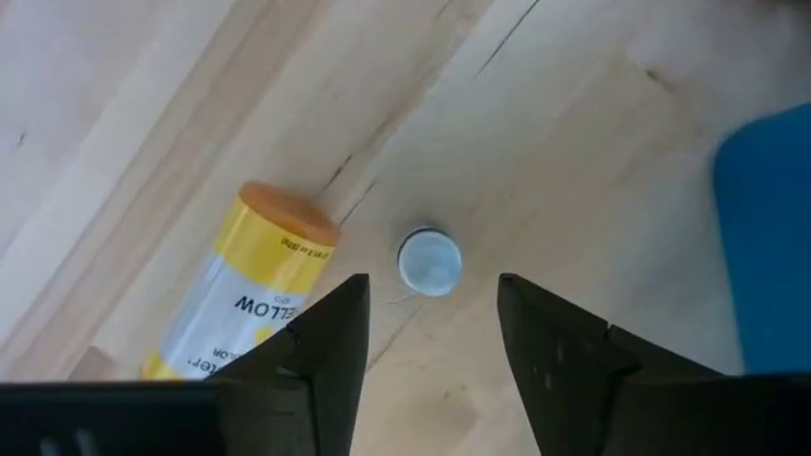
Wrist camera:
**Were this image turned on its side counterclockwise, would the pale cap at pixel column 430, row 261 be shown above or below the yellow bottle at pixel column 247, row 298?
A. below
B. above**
B

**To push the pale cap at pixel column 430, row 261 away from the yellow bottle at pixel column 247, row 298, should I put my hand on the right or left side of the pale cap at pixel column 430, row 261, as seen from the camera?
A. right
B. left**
B

